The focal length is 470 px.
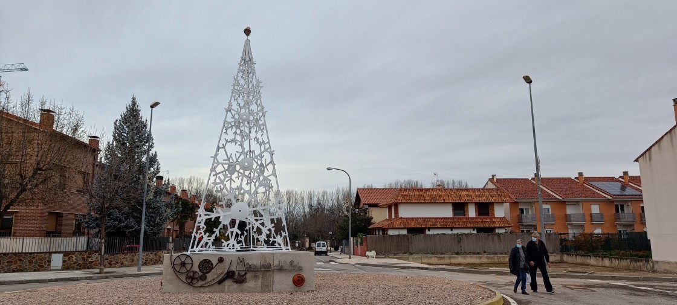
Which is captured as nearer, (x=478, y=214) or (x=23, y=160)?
(x=23, y=160)

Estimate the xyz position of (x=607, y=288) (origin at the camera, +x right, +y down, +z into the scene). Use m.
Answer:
(7.86, 3.98, 13.66)

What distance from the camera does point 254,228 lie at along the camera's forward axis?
12250mm

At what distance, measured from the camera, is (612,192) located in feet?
156

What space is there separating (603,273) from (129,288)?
17.2m

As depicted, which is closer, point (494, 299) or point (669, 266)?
point (494, 299)

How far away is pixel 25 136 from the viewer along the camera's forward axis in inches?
781

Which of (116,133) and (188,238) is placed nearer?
(116,133)

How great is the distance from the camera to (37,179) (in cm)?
1986

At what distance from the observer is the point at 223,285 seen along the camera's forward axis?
1062 centimetres

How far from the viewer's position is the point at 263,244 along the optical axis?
12.0 metres

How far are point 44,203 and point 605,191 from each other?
1906 inches

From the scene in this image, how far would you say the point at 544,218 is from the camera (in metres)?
45.8

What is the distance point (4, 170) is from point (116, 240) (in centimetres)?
756

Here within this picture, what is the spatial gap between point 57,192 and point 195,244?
14.5 meters

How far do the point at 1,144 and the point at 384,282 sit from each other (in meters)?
16.7

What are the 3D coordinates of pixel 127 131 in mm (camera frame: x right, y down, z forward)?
(-12475, -1249, 27578)

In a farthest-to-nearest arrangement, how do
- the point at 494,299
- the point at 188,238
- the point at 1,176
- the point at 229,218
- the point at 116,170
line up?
the point at 188,238, the point at 116,170, the point at 1,176, the point at 229,218, the point at 494,299

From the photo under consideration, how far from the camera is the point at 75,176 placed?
23.0 m

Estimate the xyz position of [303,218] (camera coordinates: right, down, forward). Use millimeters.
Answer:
(-5740, 10794, 75812)

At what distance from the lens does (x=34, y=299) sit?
367 inches

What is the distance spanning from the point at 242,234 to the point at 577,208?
42849mm

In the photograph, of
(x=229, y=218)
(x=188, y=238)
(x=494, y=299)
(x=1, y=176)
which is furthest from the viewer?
(x=188, y=238)
